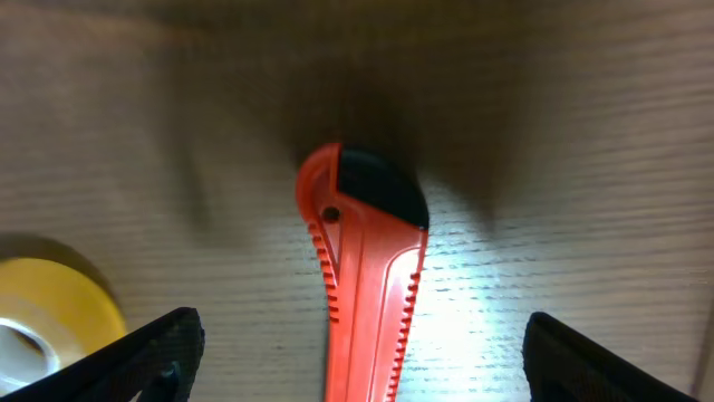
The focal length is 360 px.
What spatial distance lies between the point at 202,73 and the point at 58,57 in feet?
0.135

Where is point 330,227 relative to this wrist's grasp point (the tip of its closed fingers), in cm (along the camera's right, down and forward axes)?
(-0.7, -2.7, 0.0)

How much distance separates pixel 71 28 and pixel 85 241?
0.217 ft

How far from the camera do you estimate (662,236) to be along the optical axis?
0.111 m

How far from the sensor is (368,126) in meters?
0.104

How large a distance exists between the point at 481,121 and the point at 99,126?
0.112 m

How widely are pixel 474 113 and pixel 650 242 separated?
71mm

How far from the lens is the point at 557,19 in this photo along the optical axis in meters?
0.093

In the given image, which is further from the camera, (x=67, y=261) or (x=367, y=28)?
(x=67, y=261)

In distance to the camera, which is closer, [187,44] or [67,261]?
[187,44]

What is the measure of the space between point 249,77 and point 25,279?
0.312 ft

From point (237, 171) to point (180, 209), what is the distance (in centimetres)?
2.4

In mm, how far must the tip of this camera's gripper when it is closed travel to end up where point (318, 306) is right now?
33

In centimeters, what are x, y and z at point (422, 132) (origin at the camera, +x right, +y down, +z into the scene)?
(1.8, -2.0, 10.4)

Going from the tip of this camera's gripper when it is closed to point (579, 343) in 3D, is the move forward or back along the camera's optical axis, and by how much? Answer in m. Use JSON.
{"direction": "back", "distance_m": 0.021}

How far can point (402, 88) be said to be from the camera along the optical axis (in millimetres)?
100

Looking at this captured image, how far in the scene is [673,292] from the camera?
0.386 ft

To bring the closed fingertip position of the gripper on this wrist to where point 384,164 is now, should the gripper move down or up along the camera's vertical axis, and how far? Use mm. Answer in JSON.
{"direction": "up", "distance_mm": 43}

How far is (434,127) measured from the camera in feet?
0.338

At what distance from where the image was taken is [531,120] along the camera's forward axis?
3.99 inches

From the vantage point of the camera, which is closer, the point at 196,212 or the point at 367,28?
the point at 367,28

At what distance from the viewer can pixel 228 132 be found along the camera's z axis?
106 mm

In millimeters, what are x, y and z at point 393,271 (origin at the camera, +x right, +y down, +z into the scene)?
(9, 19, 97)

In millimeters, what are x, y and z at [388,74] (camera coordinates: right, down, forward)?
(8, -35, 99)

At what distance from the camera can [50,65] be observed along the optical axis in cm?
10.2
